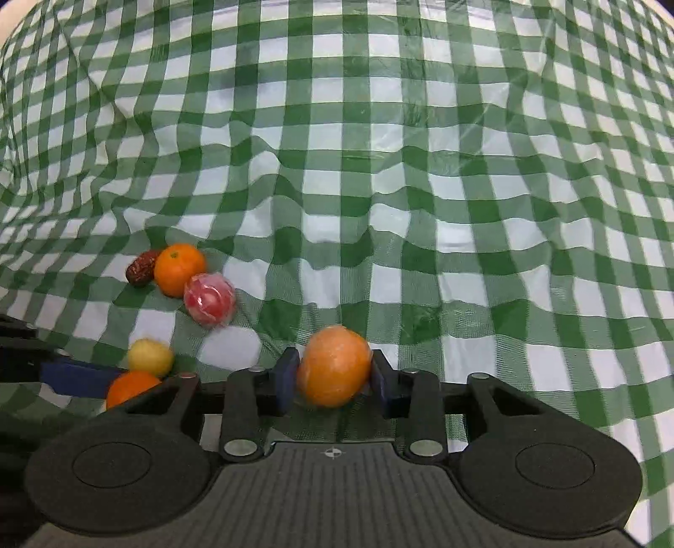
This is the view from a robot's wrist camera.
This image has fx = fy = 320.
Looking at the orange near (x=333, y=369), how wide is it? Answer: 0.028 metres
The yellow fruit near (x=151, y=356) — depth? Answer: 0.143 metres
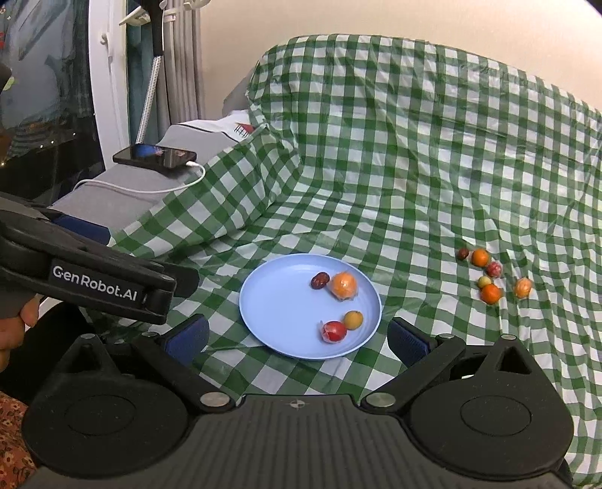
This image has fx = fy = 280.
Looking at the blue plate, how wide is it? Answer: 0.197 metres
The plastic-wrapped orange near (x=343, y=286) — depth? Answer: 0.403 metres
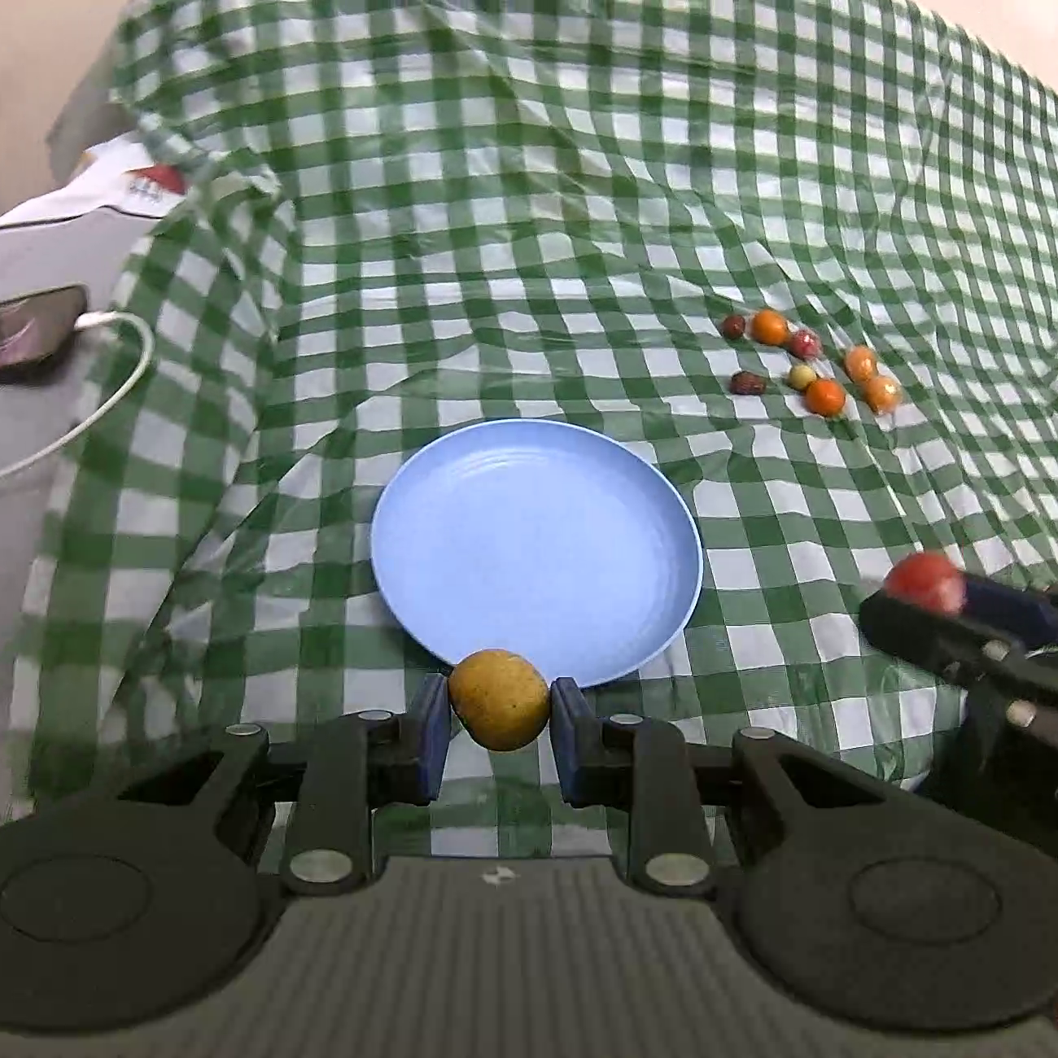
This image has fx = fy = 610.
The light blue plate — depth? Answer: 0.383 metres
